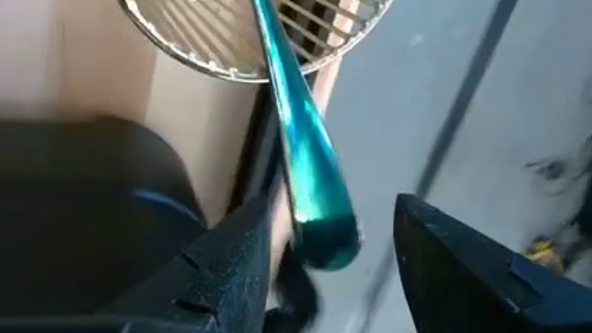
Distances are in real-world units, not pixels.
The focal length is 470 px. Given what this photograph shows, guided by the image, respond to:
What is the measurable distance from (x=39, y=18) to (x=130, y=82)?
0.143ft

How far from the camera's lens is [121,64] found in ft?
0.655

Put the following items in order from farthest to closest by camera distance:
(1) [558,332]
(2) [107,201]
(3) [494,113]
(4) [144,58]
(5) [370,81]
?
(3) [494,113], (5) [370,81], (4) [144,58], (2) [107,201], (1) [558,332]

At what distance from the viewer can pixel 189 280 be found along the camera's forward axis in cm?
6.6

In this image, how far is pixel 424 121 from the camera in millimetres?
1363

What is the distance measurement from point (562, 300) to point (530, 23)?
4.899 feet

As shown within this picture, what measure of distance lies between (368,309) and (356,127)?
78.1cm

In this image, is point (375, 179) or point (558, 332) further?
point (375, 179)

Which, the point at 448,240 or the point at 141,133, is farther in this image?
the point at 141,133

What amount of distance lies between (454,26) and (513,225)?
934 millimetres

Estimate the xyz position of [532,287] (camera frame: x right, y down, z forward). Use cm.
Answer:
(3.2, 1.7, 6.4)

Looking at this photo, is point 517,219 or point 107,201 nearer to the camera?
point 107,201

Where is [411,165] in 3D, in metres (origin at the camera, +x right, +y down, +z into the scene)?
(0.354, -0.006, 1.435)

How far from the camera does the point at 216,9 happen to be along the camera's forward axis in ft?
0.673

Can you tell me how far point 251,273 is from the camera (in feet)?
0.253

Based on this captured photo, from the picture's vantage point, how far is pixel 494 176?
161.4 centimetres

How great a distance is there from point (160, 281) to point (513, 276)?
0.165 ft

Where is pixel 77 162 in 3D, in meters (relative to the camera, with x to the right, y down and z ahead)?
(-0.086, -0.002, 0.182)

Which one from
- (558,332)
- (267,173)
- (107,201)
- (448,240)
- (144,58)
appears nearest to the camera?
(558,332)

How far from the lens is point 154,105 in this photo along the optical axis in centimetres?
21.5

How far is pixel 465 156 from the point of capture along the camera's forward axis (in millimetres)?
1510

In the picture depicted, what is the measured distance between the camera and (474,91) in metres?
1.374

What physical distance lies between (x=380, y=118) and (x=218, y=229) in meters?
1.246
